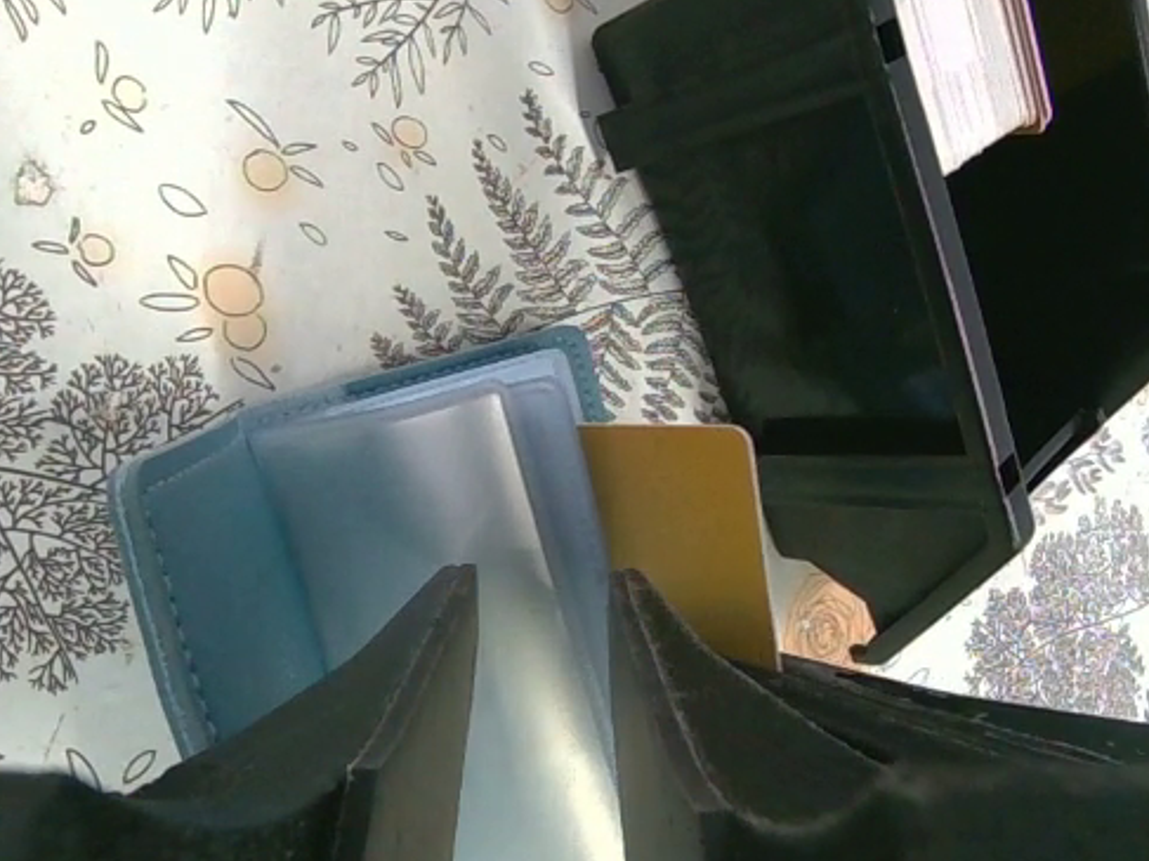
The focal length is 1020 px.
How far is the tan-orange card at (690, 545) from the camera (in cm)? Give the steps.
Real span ≈ 2.3 cm
Edge pixels: (610, 556), (762, 537)
Span in pixels = √((762 - 610)² + (556 - 537)²) = 153 px
Depth = focal length × real span / span in pixels = 1020 × 2.3 / 153 = 15.3 cm
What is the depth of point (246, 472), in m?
0.159
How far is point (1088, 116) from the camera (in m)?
0.263
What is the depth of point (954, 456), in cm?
21.1
